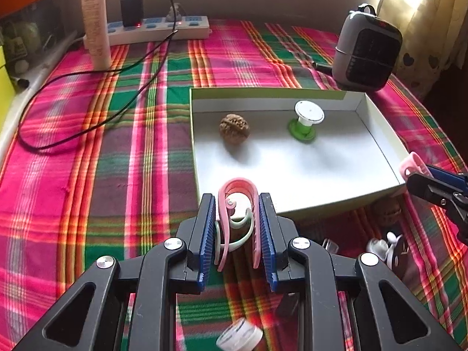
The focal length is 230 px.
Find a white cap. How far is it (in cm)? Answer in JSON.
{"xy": [239, 337], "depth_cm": 10.1}
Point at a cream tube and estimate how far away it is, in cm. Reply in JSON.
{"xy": [94, 21], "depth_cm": 24.5}
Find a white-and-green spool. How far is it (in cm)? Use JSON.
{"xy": [305, 120], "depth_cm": 23.8}
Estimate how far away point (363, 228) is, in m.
0.186
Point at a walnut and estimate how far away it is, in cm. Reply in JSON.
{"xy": [234, 128], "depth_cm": 21.9}
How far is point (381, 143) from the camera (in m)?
0.256
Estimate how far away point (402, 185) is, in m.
0.185
